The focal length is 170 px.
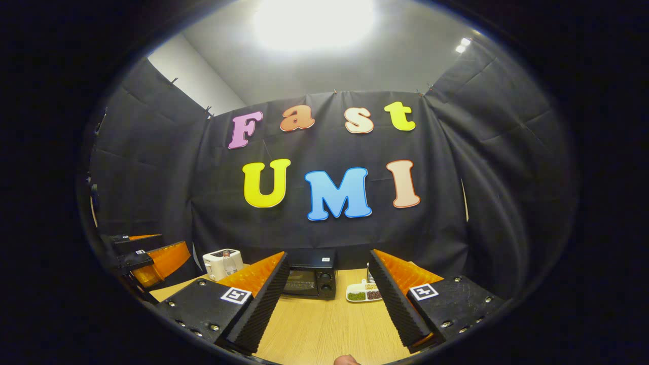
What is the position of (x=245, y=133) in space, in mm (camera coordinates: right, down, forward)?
(-602, -444, 1051)

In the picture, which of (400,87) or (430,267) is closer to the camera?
(430,267)

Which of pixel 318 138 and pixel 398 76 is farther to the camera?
pixel 398 76

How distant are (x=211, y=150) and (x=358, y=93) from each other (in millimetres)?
1282

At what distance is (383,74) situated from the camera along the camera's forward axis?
5.776 feet

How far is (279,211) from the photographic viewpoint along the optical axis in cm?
88.6

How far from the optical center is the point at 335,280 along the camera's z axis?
1.608ft

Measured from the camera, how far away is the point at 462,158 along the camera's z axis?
0.699 metres

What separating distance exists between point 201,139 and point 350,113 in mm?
1258

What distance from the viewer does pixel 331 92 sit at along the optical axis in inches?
43.91

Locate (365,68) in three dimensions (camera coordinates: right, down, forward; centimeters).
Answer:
(57.6, -193.2, 171.3)

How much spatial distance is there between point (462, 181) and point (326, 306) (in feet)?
3.308

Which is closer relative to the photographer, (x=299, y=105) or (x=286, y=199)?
(x=286, y=199)

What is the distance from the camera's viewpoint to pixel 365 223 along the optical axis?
807mm

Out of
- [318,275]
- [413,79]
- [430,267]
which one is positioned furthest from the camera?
[413,79]

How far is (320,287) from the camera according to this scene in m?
0.489

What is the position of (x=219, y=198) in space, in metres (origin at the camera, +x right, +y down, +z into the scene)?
(-0.714, 0.099, 0.920)

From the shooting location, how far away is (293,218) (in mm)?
864

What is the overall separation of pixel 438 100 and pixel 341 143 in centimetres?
85.9

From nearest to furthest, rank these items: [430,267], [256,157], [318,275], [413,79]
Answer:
[318,275], [430,267], [256,157], [413,79]

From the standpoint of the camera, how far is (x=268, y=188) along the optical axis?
916 mm

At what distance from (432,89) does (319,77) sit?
5.782 ft

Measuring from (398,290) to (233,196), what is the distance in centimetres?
105.9
